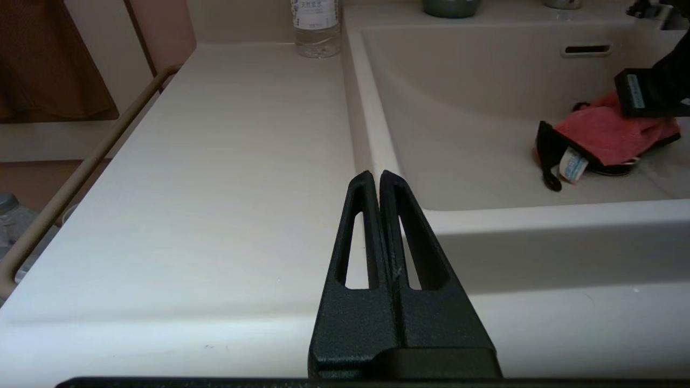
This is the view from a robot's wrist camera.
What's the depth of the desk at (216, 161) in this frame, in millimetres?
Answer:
321
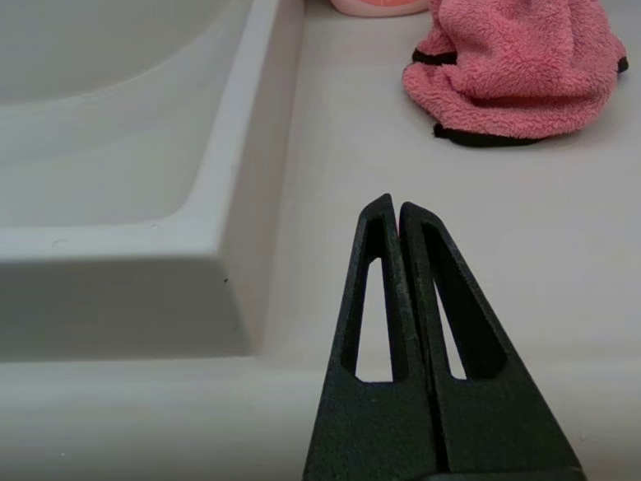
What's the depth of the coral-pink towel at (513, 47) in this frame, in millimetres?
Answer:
275
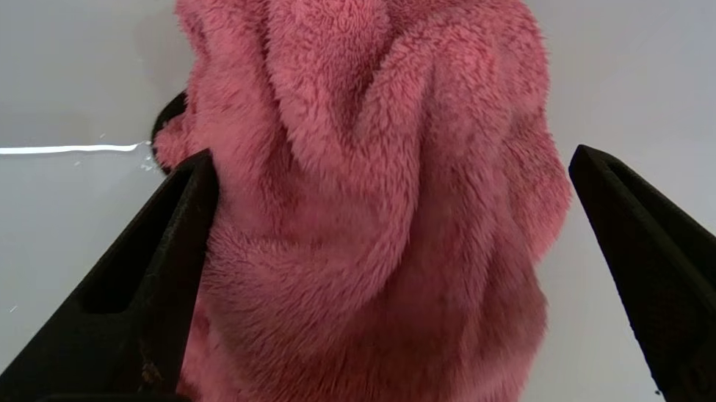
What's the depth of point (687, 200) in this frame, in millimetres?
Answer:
191
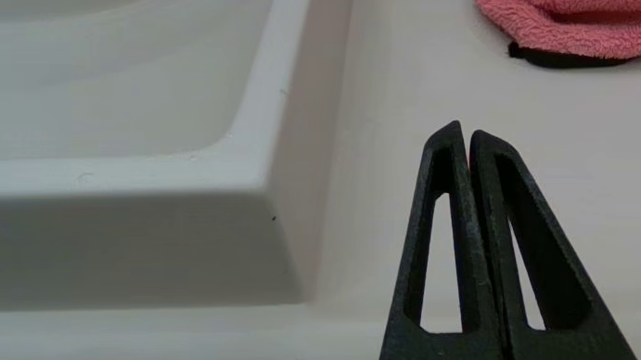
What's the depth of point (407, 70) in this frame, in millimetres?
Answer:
300
